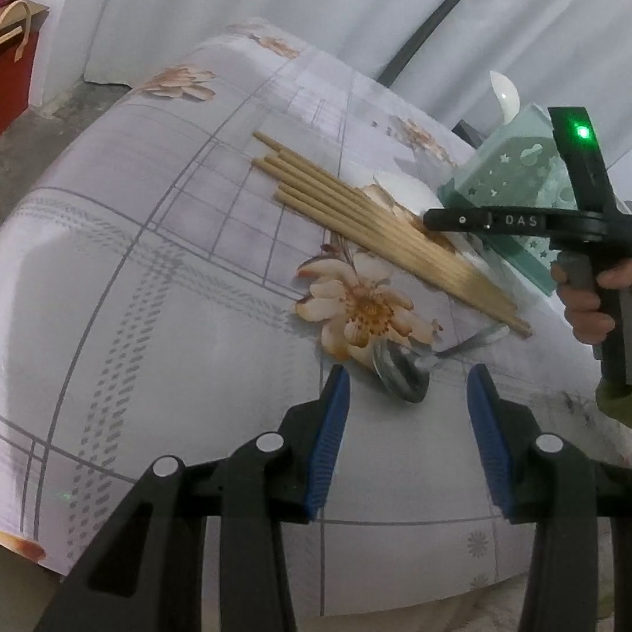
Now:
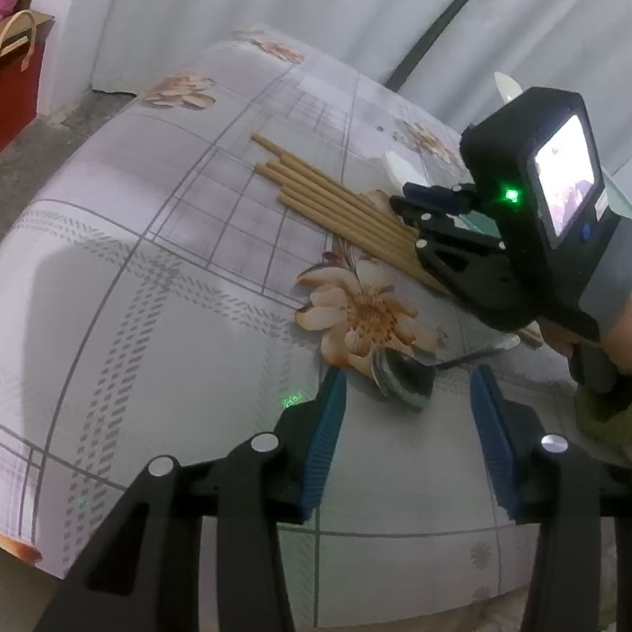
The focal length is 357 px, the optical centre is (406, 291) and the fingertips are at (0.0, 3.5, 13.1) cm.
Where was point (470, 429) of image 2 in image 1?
[466, 424]
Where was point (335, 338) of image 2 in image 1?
[335, 329]
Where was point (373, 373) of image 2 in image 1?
[373, 363]
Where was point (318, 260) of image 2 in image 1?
[317, 252]
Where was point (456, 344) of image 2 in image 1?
[450, 337]
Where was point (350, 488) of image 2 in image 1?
[352, 478]
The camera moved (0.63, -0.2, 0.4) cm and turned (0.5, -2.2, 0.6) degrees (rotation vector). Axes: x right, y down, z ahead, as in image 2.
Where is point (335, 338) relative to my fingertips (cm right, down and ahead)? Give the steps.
In image 1: (335, 329)
Lens distortion: small
Corrected for the turn = (335, 329) rotated by (-0.5, 2.2, -0.6) degrees = (350, 333)
Shift in x = 350 - 335 = 15 px
Pixels from centre = 350 - 406 = -56 px
Depth = (focal length · move right - pixels from centre · move ahead) / shift = (357 · 0.63 - (-56) · 0.4) / 15 = (224.91 - (-22.4)) / 15 = 247.31 / 15 = 16.5 cm
Right of the camera = (x - centre x) · depth / focal length = (335 - 406) · 16.5 / 357 = -3.3 cm
Down from the camera = (y - centre y) · depth / focal length = (338 - 291) · 16.5 / 357 = 2.2 cm
From the fingertips = (right, down, depth) - fingertips = (-3.3, 2.2, 16.5) - (0.0, 3.5, 13.1) = (-3.3, -1.3, 3.4) cm
Is that point where the fingertips would close? no
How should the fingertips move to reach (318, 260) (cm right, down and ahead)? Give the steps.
In image 1: (317, 252)
Lens distortion: small
Corrected for the turn = (317, 252) rotated by (-0.5, 2.2, -0.6) degrees = (331, 256)
Shift in x = 331 - 318 = 13 px
Pixels from centre = 331 - 406 = -75 px
Depth = (focal length · move right - pixels from centre · move ahead) / shift = (357 · 0.63 - (-75) · 0.4) / 13 = (224.91 - (-30)) / 13 = 254.91 / 13 = 19.6 cm
Right of the camera = (x - centre x) · depth / focal length = (318 - 406) · 19.6 / 357 = -4.8 cm
Down from the camera = (y - centre y) · depth / focal length = (260 - 291) · 19.6 / 357 = -1.7 cm
From the fingertips = (right, down, depth) - fingertips = (-4.8, -1.7, 19.6) - (0.0, 3.5, 13.1) = (-4.8, -5.2, 6.5) cm
Is that point where the fingertips would close? no
